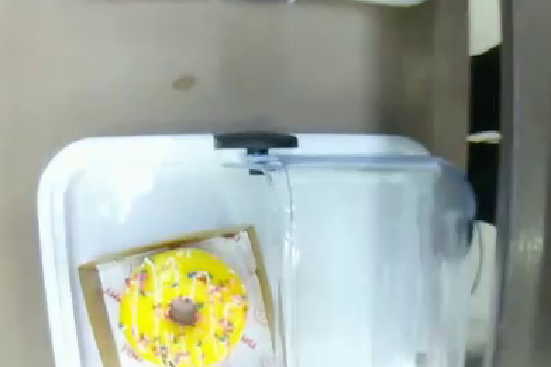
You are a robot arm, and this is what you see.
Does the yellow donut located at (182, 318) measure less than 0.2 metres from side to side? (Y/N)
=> Y
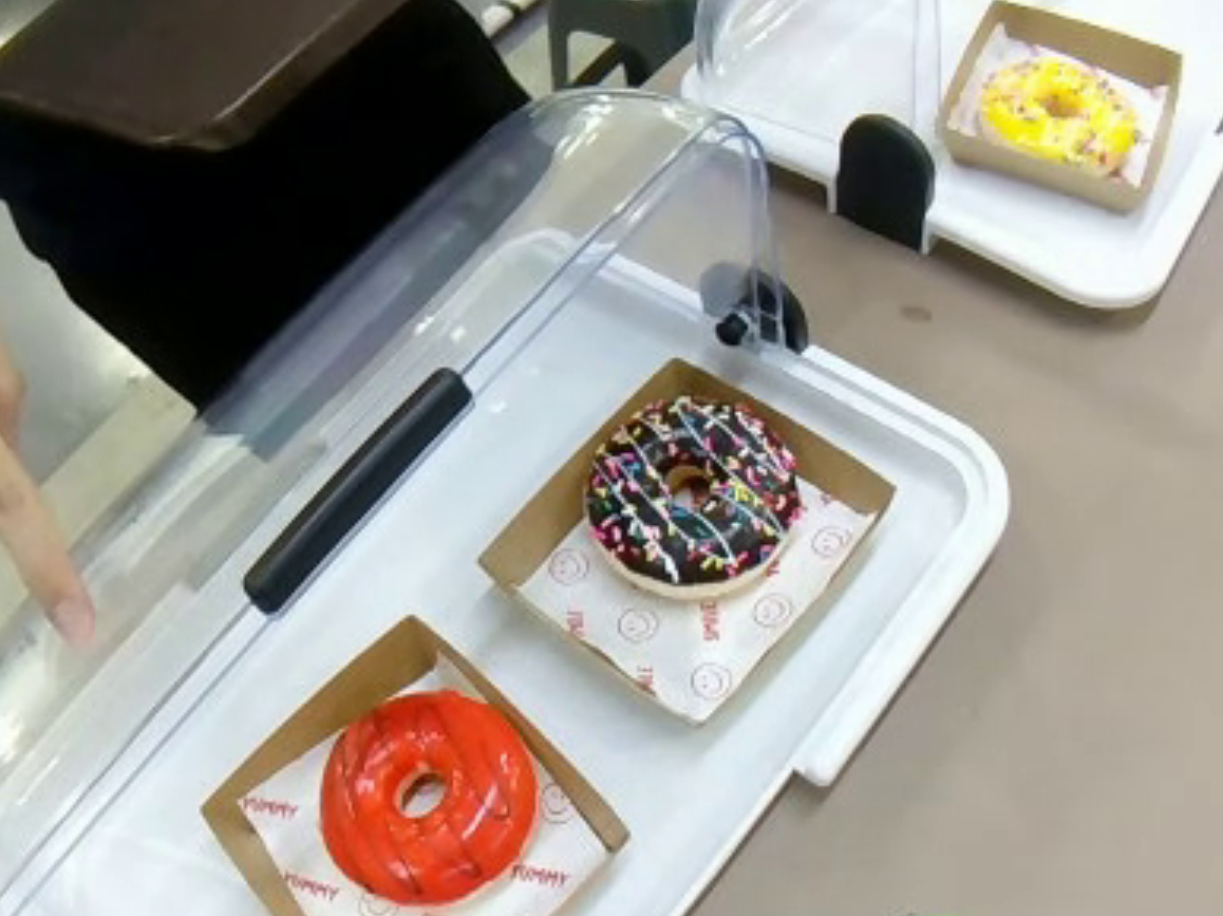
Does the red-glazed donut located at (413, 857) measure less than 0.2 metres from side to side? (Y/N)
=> Y
